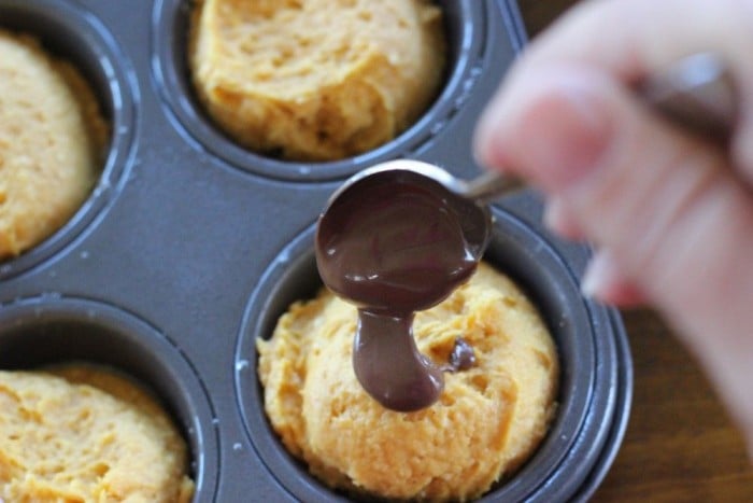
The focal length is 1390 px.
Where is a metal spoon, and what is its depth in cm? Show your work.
Location: (451, 232)
Edges: (351, 299), (715, 57)
Apparent size = √((715 − 351)² + (299 − 57)²) = 437 px
Real size ≈ 7.8 cm
Distance from the camera = focal length × real size / apparent size = 1390 × 7.8 / 437 = 24.8 cm
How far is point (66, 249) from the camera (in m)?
0.307
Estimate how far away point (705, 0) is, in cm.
16.6
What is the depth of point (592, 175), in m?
0.169
